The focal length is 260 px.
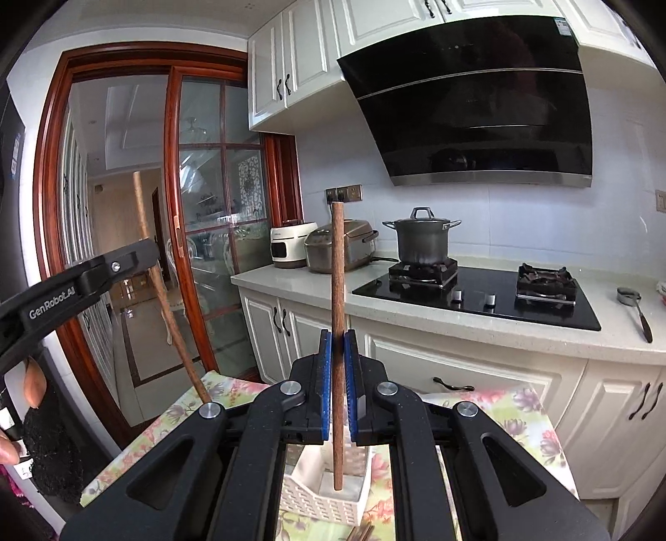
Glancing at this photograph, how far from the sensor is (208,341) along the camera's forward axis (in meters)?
1.352

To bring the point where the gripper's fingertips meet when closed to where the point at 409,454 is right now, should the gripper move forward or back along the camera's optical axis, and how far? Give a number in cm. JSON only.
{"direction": "back", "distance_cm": 8.1}

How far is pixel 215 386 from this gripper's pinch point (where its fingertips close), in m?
0.573

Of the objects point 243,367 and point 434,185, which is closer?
point 434,185

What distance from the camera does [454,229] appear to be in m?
1.071

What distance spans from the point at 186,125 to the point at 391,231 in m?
1.324

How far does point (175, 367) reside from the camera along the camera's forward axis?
6.050 feet

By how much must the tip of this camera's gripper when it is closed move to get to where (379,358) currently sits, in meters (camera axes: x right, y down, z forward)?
(0.146, 0.233, 0.666)

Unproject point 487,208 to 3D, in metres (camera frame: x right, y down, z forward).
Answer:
(0.659, -0.286, 0.940)

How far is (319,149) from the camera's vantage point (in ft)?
4.766

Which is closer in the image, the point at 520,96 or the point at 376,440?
the point at 376,440

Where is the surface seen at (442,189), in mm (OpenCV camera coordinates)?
(491, -390, 1055)

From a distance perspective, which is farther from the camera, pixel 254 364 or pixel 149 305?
pixel 149 305

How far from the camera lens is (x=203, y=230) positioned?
4.350 feet

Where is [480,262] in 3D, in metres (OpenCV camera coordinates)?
(0.643, -0.056, 1.002)

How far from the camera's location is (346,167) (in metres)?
1.368

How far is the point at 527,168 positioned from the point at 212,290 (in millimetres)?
1684

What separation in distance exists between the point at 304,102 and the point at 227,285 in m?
1.128

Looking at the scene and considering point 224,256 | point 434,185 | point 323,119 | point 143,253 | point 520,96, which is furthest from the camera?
point 224,256

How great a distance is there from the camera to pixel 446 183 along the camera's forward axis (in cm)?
103.4

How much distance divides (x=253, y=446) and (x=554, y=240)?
1.188 metres

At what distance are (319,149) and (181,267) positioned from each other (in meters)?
1.062

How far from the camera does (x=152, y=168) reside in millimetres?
3725

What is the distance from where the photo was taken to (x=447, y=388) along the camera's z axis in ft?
2.087

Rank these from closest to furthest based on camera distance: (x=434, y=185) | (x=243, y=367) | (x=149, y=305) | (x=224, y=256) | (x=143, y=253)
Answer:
(x=143, y=253), (x=434, y=185), (x=224, y=256), (x=243, y=367), (x=149, y=305)

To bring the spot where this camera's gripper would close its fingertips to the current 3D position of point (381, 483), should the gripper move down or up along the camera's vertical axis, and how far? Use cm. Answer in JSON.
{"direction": "down", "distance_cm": 27.8}

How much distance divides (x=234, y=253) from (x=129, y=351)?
78.88 inches
